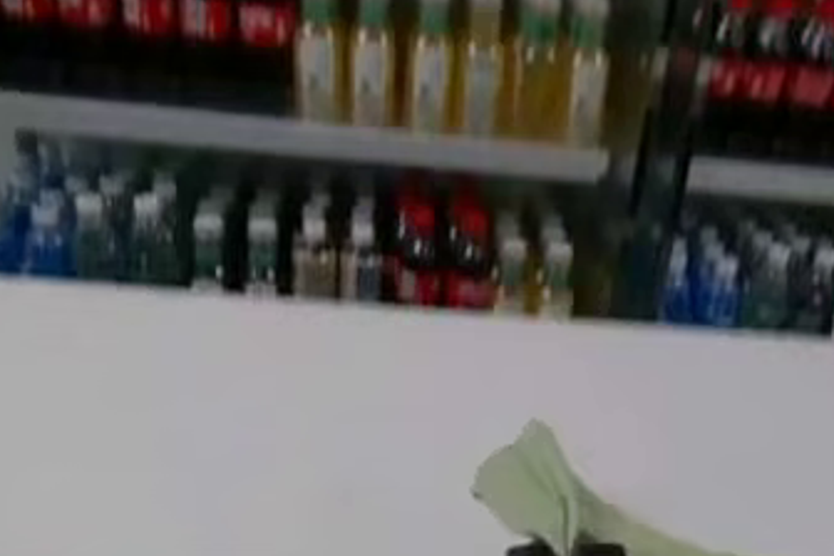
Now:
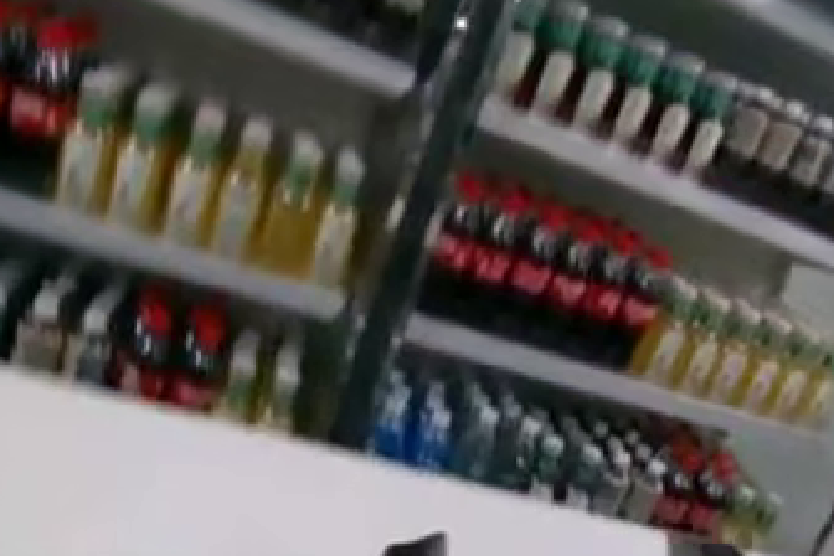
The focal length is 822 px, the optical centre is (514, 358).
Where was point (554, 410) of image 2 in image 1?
out of view
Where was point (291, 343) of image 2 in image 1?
[551, 216]
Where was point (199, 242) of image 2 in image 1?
[449, 126]
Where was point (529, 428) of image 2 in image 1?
[825, 261]
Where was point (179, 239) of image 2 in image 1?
[429, 128]
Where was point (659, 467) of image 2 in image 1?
out of view
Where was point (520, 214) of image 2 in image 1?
[790, 13]
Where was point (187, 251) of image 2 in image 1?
[439, 139]
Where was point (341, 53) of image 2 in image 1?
out of view
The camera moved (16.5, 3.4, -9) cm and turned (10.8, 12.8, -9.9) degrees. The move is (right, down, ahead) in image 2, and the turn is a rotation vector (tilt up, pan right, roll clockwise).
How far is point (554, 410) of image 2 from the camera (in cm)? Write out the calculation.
Match in image 1: out of view, so can't triangulate
Depth by eye ≈ 163.8 cm
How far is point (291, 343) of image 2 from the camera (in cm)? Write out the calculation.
Match in image 1: (551, 216)
Lens distortion: small
With the camera's turn undone = (551, 216) rotated by (-10.8, -12.8, 9.9) degrees = (378, 364)
Shift in x = 378 - 291 = 87 px
Pixels from centre = 378 - 514 = -136 px
Depth = (focal length * move right - pixels from centre * move ahead) / shift = (822 * 16.5 - (-136) * (-9)) / 87 = (13563 - 1224) / 87 = 12339 / 87 = 141.8 cm
